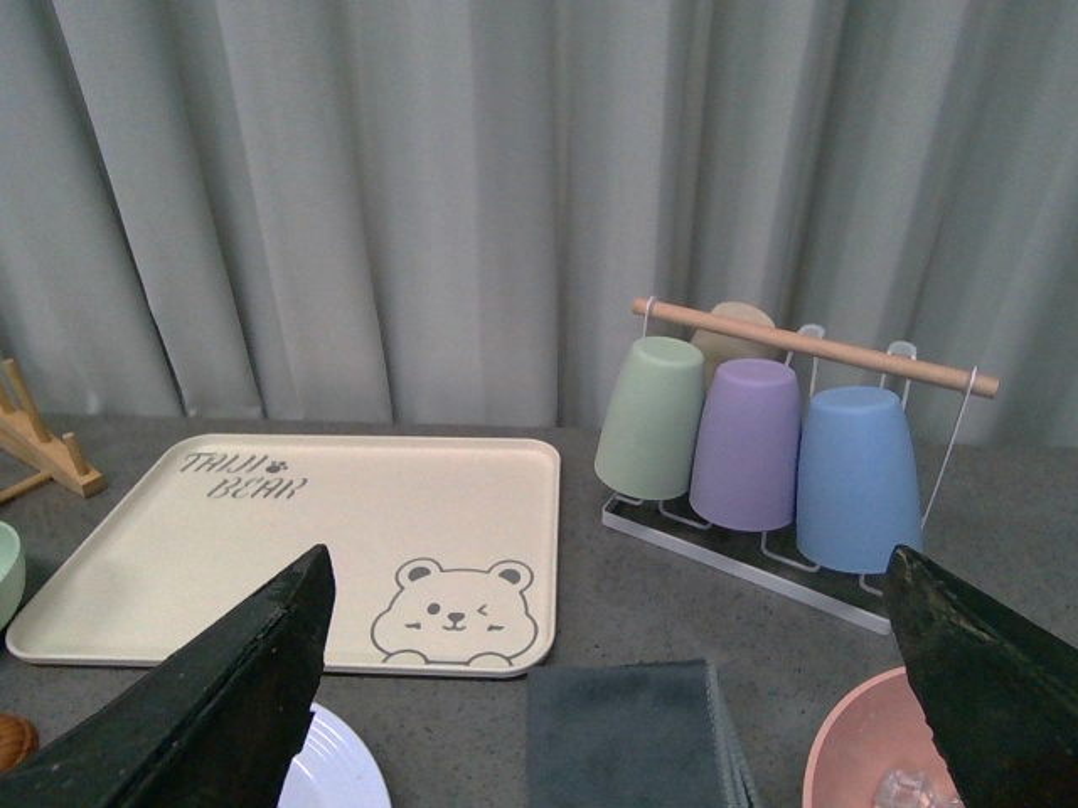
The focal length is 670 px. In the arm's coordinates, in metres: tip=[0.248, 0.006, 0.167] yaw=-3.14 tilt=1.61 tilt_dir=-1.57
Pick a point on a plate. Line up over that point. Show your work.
Plate: at (334, 773)
Spot straight below the gripper: below the picture
Error right in the picture: about -0.125 m
Error up in the picture: about 0.143 m
Picture right, in the arm's axes = (cos(yaw), sin(yaw)) = (cos(-3.14), sin(-3.14)) = (-1.000, -0.002)
Picture up, in the arm's axes = (-sin(yaw), cos(yaw)) = (0.002, -1.000)
Move = error right * picture right + error up * picture up = -0.125 * (-1.000, -0.002) + 0.143 * (0.002, -1.000) = (0.125, -0.143) m
Target = tip + move = (0.248, 0.006) + (0.125, -0.143) = (0.373, -0.137) m
Distance to move = sqrt(0.125^2 + (-0.143)^2) = 0.190 m
Lined up before the move (within 0.02 m)? 0.190 >= 0.02, so no
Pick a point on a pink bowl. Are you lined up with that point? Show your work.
Pink bowl: at (851, 741)
Spot straight below the gripper: below the picture
Error right in the picture: about 0.133 m
Error up in the picture: about 0.130 m
Picture right, in the arm's axes = (cos(yaw), sin(yaw)) = (cos(-3.14), sin(-3.14)) = (-1.000, -0.002)
Picture up, in the arm's axes = (-sin(yaw), cos(yaw)) = (0.002, -1.000)
Move = error right * picture right + error up * picture up = 0.133 * (-1.000, -0.002) + 0.130 * (0.002, -1.000) = (-0.133, -0.130) m
Target = tip + move = (0.248, 0.006) + (-0.133, -0.130) = (0.115, -0.124) m
Distance to move = sqrt((-0.133)^2 + (-0.130)^2) = 0.186 m
Lined up (within 0.02 m)? 0.186 >= 0.02, so no
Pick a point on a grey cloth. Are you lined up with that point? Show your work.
Grey cloth: at (642, 736)
Spot straight below the gripper: below the picture
Error right in the picture: about 0.042 m
Error up in the picture: about 0.177 m
Picture right, in the arm's axes = (cos(yaw), sin(yaw)) = (cos(-3.14), sin(-3.14)) = (-1.000, -0.002)
Picture up, in the arm's axes = (-sin(yaw), cos(yaw)) = (0.002, -1.000)
Move = error right * picture right + error up * picture up = 0.042 * (-1.000, -0.002) + 0.177 * (0.002, -1.000) = (-0.042, -0.177) m
Target = tip + move = (0.248, 0.006) + (-0.042, -0.177) = (0.206, -0.171) m
Distance to move = sqrt((-0.042)^2 + (-0.177)^2) = 0.182 m
Lined up (within 0.02 m)? 0.182 >= 0.02, so no
